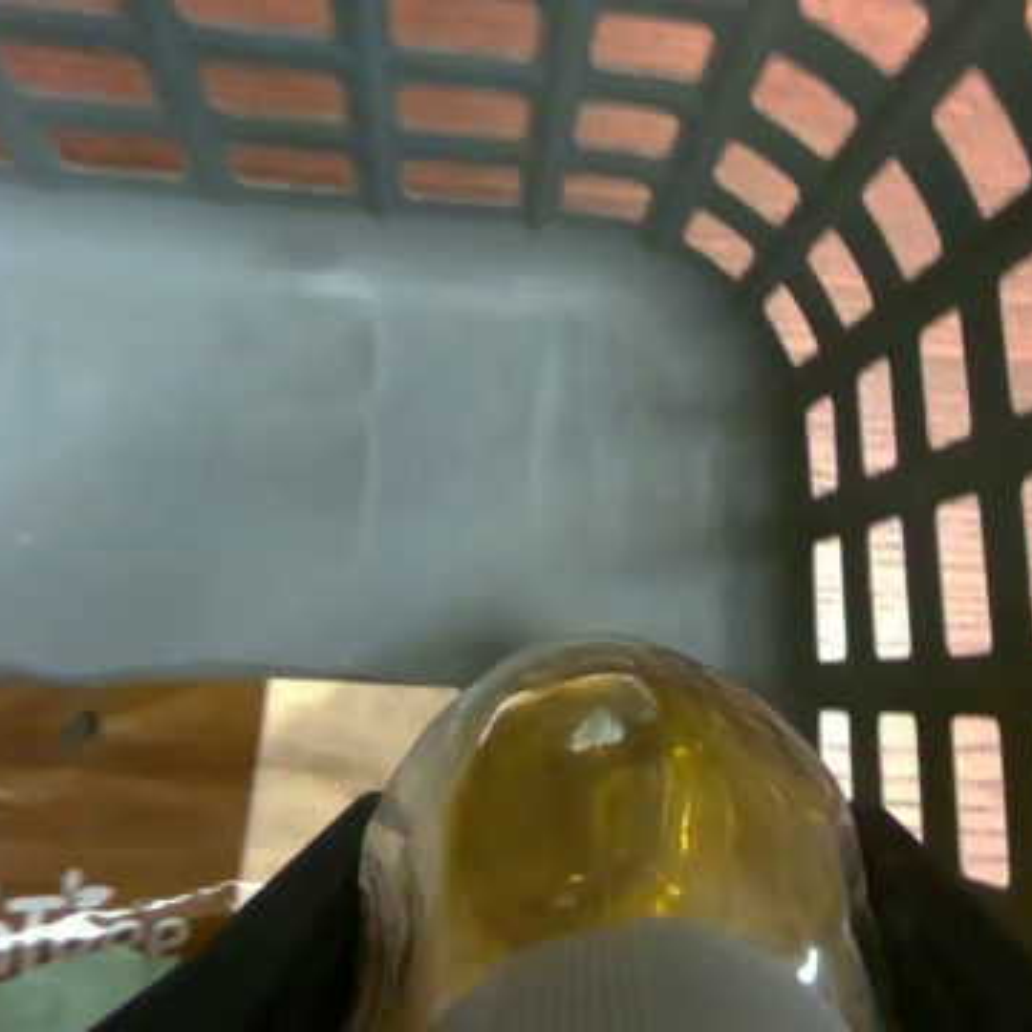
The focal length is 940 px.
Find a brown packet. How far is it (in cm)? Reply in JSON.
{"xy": [41, 832], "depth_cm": 16.8}
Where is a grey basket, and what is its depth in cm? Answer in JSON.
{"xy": [187, 419], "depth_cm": 20.8}
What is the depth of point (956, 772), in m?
0.156
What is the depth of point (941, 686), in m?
0.161
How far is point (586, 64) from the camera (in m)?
0.164
